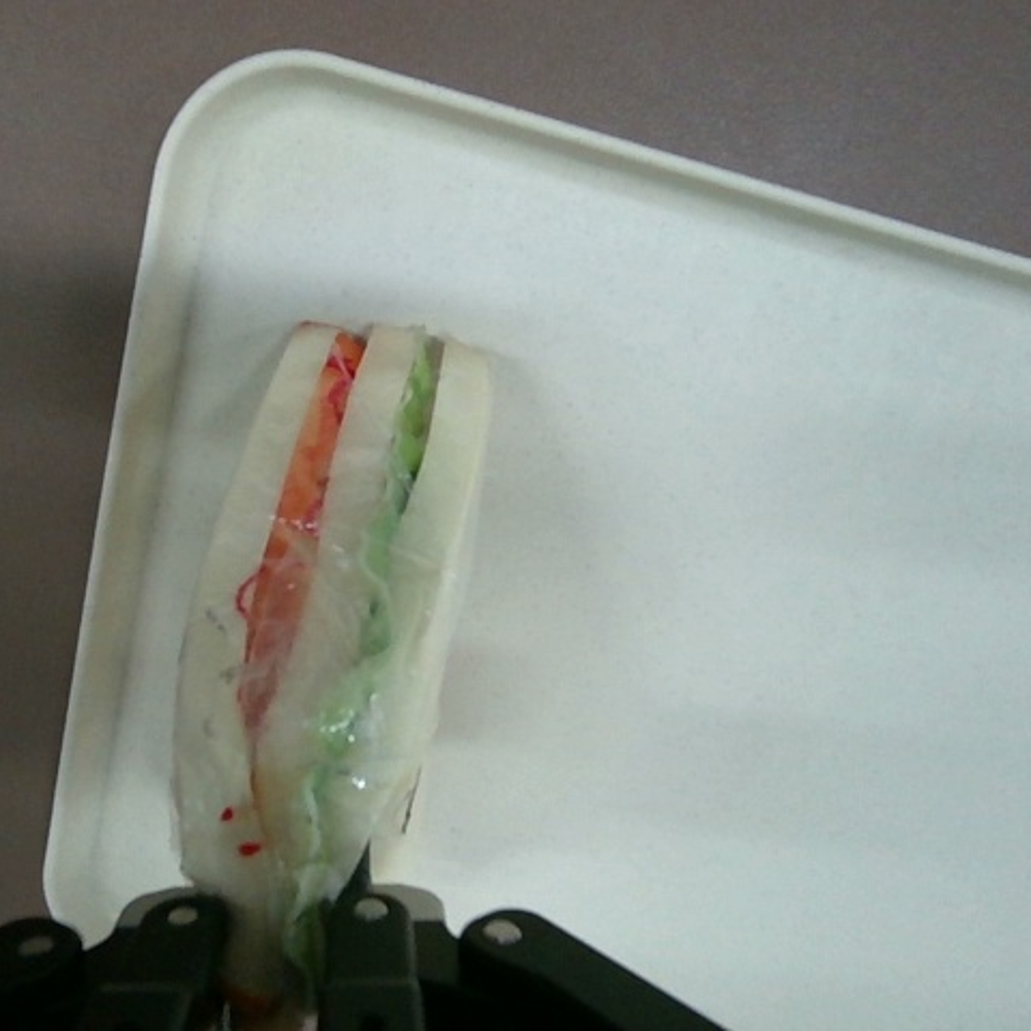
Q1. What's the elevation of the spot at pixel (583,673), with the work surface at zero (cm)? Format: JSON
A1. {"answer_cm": 0.0}

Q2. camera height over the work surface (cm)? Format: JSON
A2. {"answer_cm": 21.7}

